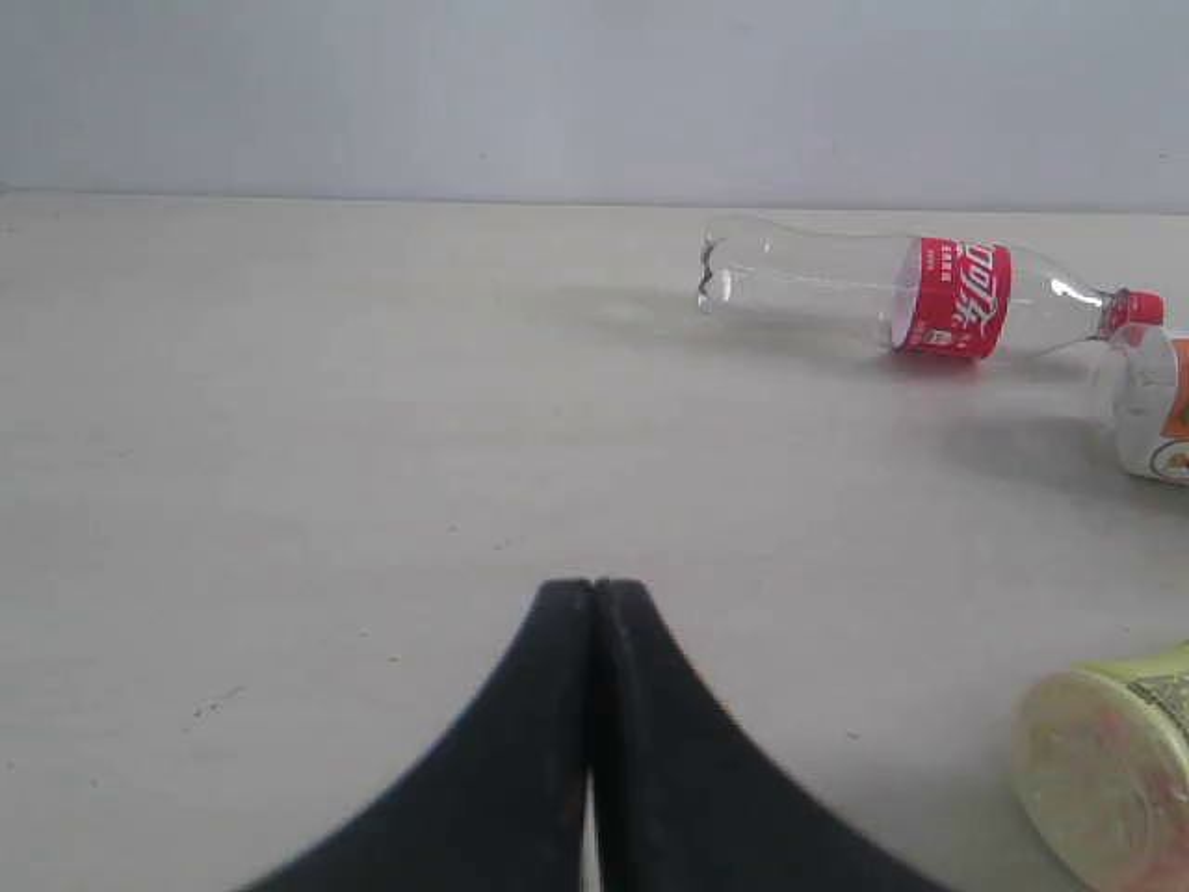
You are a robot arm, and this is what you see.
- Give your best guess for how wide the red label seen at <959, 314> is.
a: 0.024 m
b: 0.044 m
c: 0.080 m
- b: 0.044 m
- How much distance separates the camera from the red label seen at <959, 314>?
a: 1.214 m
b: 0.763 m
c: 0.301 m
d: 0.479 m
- d: 0.479 m
